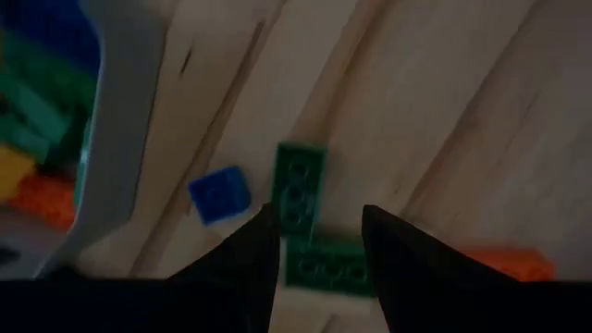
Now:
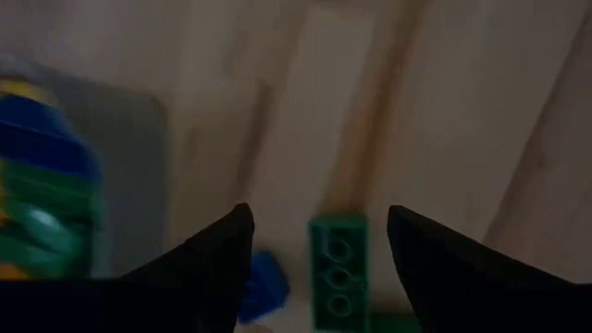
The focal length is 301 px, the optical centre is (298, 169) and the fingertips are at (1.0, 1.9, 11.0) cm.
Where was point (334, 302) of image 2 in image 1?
[288, 214]
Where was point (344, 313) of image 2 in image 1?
[295, 222]
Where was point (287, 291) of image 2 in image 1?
[249, 202]
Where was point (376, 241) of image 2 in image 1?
[331, 170]
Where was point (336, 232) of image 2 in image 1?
[298, 156]
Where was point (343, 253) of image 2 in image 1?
[302, 173]
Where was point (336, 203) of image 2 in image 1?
[303, 136]
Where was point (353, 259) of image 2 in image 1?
[310, 178]
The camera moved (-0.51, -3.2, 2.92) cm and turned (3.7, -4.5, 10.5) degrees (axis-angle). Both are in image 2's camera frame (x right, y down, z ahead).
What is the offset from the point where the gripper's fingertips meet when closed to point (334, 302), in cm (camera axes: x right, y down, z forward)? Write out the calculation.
Same point in image 1: (288, 214)
Lens distortion: small
Corrected for the turn = (288, 214) rotated by (-3.7, 4.5, -10.5) degrees = (322, 233)
Parallax in y = 233 - 302 = -69 px
Pixels from centre = 233 - 169 = 64 px
Depth = (focal length × move down - pixels from centre × move ahead) / parallax = (301 × (-3.2) - 64 × 2.92) / (-69) = (-963.2 - 186.88) / (-69) = -1150.08 / (-69) = 16.7 cm
Right of the camera = (x - centre x) × depth / focal length = (334 - 298) × 16.7 / 301 = 2.0 cm
Down from the camera = (y - centre y) × depth / focal length = (302 - 169) × 16.7 / 301 = 7.4 cm
Offset = (right, down, depth) - fingertips = (2.0, 7.4, 16.7) - (1.0, 1.9, 11.0) = (1.0, 5.5, 5.7) cm
Would closing now pinch that exact spot? no
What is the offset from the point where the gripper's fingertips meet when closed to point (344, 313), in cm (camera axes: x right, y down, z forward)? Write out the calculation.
Same point in image 1: (295, 222)
Lens distortion: small
Corrected for the turn = (295, 222) rotated by (-3.7, 4.5, -10.5) degrees = (330, 240)
Parallax in y = 240 - 313 = -73 px
Pixels from centre = 240 - 169 = 71 px
Depth = (focal length × move down - pixels from centre × move ahead) / parallax = (301 × (-3.2) - 71 × 2.92) / (-73) = (-963.2 - 207.32) / (-73) = -1170.52 / (-73) = 16.0 cm
Right of the camera = (x - centre x) × depth / focal length = (344 - 298) × 16.0 / 301 = 2.4 cm
Down from the camera = (y - centre y) × depth / focal length = (313 - 169) × 16.0 / 301 = 7.7 cm
Offset = (right, down, depth) - fingertips = (2.4, 7.7, 16.0) - (1.0, 1.9, 11.0) = (1.4, 5.8, 5.0) cm
Would closing now pinch that exact spot? no
